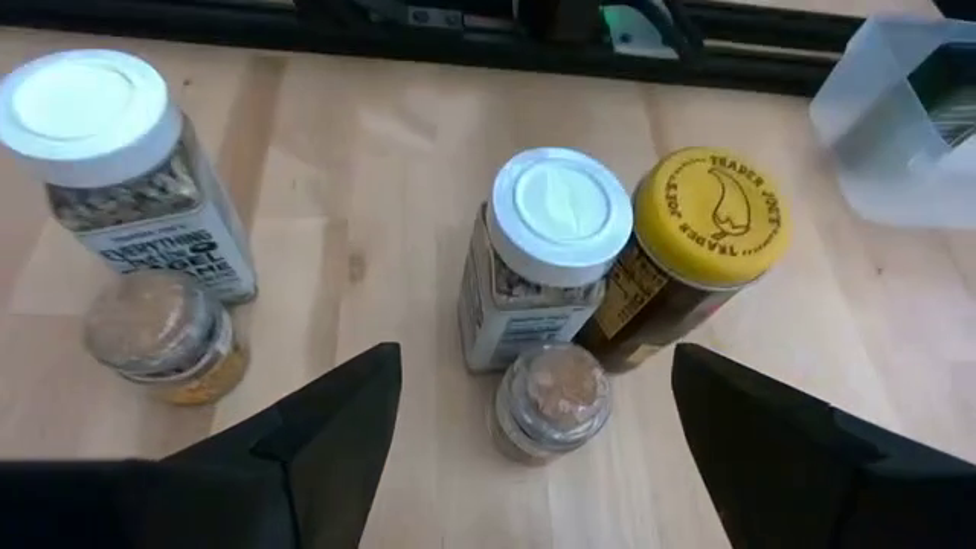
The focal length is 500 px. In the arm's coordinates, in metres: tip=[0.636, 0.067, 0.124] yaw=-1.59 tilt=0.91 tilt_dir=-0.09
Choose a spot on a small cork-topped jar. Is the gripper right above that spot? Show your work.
Small cork-topped jar: at (552, 400)
Going straight down, the gripper lands at: (492, 466)
Gap right in the picture ≈ 0.017 m
Gap up in the picture ≈ 0.012 m
Picture right, in the arm's axes = (cos(yaw), sin(yaw)) = (cos(-1.59), sin(-1.59)) = (-0.019, -1.000)
Picture up, in the arm's axes = (-sin(yaw), cos(yaw)) = (1.000, -0.019)
Move = gap right · picture right + gap up · picture up = 0.017 · (-0.019, -1.000) + 0.012 · (1.000, -0.019) = (0.012, -0.017) m
Target = tip + move = (0.636, 0.067) + (0.012, -0.017) = (0.648, 0.050) m
Distance to move = √(0.012² + (-0.017)²) = 0.021 m
Lined up (within 0.02 m)? 0.021 ≥ 0.02, so no
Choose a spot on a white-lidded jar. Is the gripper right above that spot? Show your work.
White-lidded jar: at (543, 261)
Going straight down, the gripper lands at: (492, 466)
Gap right in the picture ≈ 0.005 m
Gap up in the picture ≈ 0.036 m
Picture right, in the arm's axes = (cos(yaw), sin(yaw)) = (cos(-1.59), sin(-1.59)) = (-0.019, -1.000)
Picture up, in the arm's axes = (-sin(yaw), cos(yaw)) = (1.000, -0.019)
Move = gap right · picture right + gap up · picture up = 0.005 · (-0.019, -1.000) + 0.036 · (1.000, -0.019) = (0.036, -0.006) m
Target = tip + move = (0.636, 0.067) + (0.036, -0.006) = (0.672, 0.061) m
Distance to move = √(0.036² + (-0.006)²) = 0.036 m
Lined up (within 0.02 m)? 0.036 ≥ 0.02, so no
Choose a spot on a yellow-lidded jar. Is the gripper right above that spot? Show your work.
Yellow-lidded jar: at (694, 243)
Going straight down, the gripper lands at: (492, 466)
Gap right in the picture ≈ 0.053 m
Gap up in the picture ≈ 0.046 m
Picture right, in the arm's axes = (cos(yaw), sin(yaw)) = (cos(-1.59), sin(-1.59)) = (-0.019, -1.000)
Picture up, in the arm's axes = (-sin(yaw), cos(yaw)) = (1.000, -0.019)
Move = gap right · picture right + gap up · picture up = 0.053 · (-0.019, -1.000) + 0.046 · (1.000, -0.019) = (0.045, -0.054) m
Target = tip + move = (0.636, 0.067) + (0.045, -0.054) = (0.681, 0.013) m
Distance to move = √(0.045² + (-0.054)²) = 0.070 m
Lined up (within 0.02 m)? 0.070 ≥ 0.02, so no
